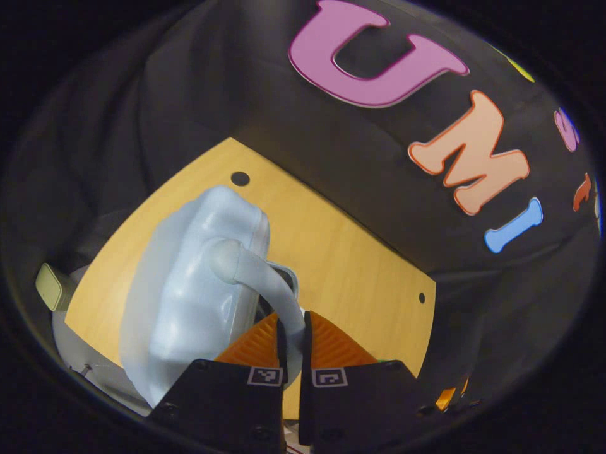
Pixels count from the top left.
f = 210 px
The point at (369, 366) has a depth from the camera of 63 millimetres.
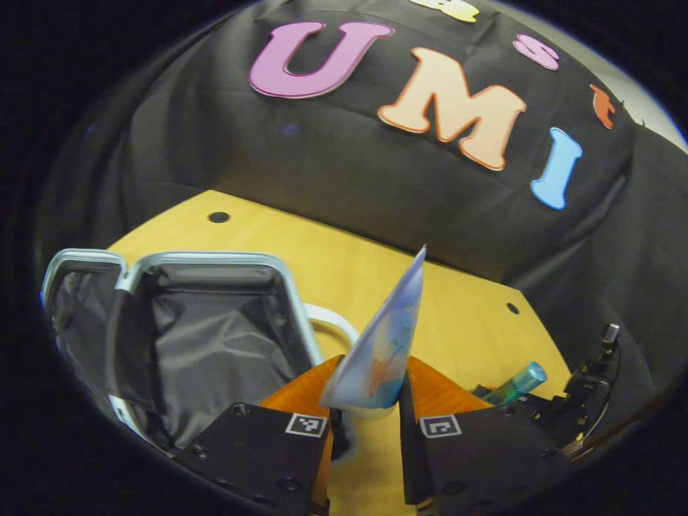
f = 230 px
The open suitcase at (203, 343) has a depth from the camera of 236 millimetres.
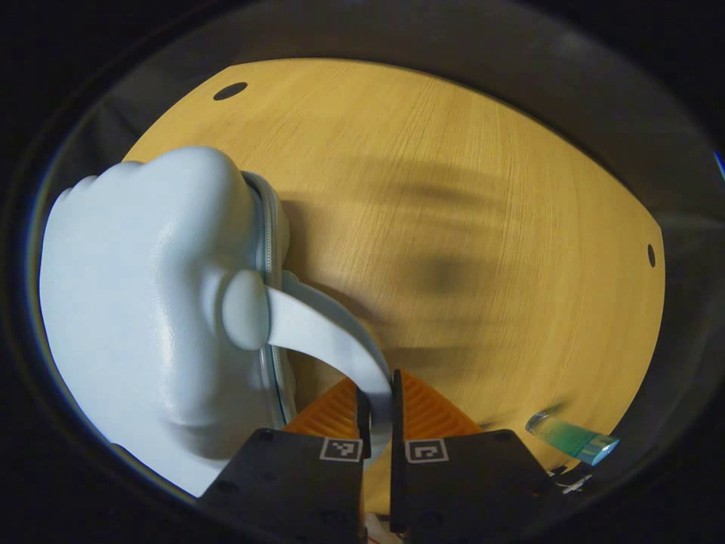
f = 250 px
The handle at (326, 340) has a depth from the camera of 98 millimetres.
